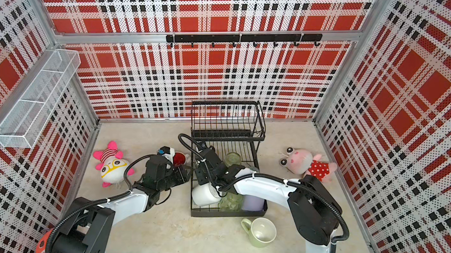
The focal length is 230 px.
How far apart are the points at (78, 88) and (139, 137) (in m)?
0.352
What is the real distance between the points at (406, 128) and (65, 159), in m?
1.266
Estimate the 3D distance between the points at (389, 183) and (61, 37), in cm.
130.8
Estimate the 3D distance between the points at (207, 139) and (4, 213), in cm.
65.4
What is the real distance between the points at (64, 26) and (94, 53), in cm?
13.6
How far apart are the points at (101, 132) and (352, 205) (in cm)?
120.7
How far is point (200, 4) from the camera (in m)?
0.837
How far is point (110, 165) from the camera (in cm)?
96.4
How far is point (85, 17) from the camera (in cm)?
87.1
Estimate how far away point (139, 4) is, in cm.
83.5
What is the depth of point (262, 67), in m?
1.053
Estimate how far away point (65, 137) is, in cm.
101.8
